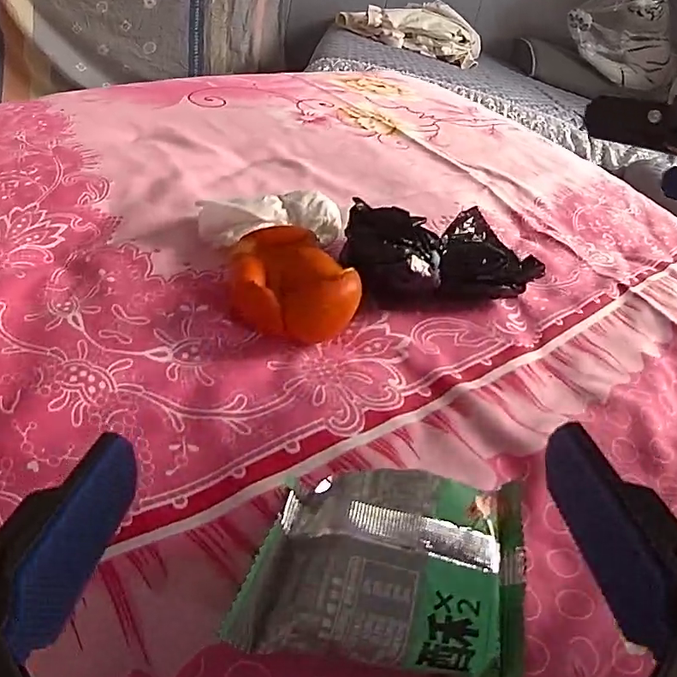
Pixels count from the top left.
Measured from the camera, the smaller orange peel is 24 centimetres away.
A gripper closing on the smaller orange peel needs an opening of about 6 centimetres.
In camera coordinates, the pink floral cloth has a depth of 23 centimetres.
